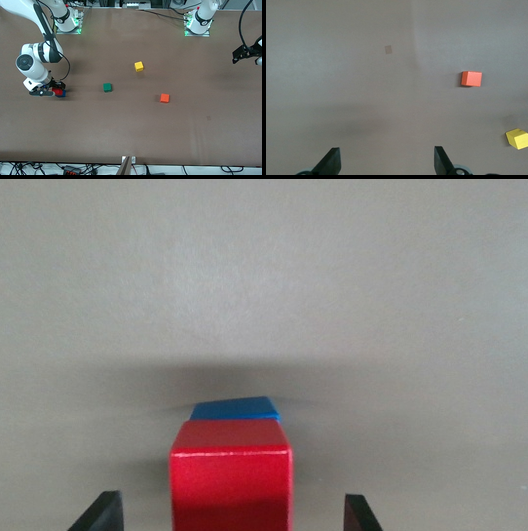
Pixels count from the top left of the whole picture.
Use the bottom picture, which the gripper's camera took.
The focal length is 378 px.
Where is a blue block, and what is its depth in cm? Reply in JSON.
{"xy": [235, 410], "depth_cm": 21.6}
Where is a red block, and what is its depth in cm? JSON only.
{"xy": [231, 500], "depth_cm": 15.1}
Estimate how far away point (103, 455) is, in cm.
24.2
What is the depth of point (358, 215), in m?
0.240
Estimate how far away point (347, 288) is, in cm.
24.4
